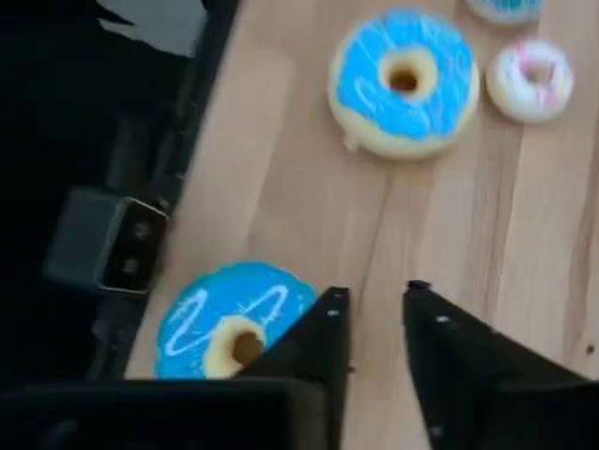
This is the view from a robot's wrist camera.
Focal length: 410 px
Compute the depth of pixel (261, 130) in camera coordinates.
Approximately 24.8 centimetres.
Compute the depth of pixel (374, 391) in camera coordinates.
Approximately 20.8 centimetres.
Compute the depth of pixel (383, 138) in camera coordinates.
Approximately 21.4 centimetres.
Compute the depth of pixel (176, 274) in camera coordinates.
Approximately 23.4 centimetres.
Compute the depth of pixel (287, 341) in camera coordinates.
Approximately 6.9 centimetres.
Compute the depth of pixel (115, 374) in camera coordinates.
Approximately 22.6 centimetres.
